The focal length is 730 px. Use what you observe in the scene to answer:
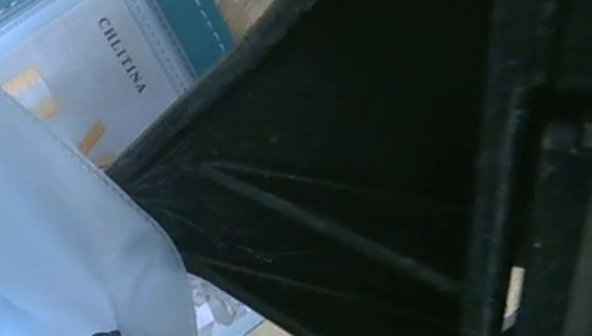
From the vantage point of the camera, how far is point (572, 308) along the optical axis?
8.4 cm

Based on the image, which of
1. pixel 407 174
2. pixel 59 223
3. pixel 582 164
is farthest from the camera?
pixel 59 223

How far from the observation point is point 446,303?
103mm

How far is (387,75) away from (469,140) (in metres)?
0.01

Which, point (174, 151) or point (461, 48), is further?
point (174, 151)

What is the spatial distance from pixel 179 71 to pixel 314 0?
0.259 feet

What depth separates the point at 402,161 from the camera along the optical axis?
0.325 ft

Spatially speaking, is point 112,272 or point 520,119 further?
point 112,272

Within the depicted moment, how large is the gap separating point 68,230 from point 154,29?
5.1 cm

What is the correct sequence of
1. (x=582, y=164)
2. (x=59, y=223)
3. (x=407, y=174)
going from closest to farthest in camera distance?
(x=582, y=164)
(x=407, y=174)
(x=59, y=223)

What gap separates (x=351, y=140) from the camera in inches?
3.99

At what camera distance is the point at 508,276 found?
0.288 ft

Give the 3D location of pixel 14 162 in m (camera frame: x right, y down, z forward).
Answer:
(-0.052, -0.001, 0.129)

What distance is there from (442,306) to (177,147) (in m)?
0.05

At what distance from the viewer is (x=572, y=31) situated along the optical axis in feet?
0.24

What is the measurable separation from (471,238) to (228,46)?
0.325 feet

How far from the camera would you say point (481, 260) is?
0.283 ft

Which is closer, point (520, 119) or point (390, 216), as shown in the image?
point (520, 119)

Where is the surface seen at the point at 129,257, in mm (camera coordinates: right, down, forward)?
(-32, 17, 135)

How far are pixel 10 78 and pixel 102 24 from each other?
0.02 meters

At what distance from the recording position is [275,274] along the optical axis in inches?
4.70

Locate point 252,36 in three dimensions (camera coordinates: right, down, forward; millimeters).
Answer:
(-6, -17, 99)

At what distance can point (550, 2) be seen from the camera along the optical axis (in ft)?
0.23
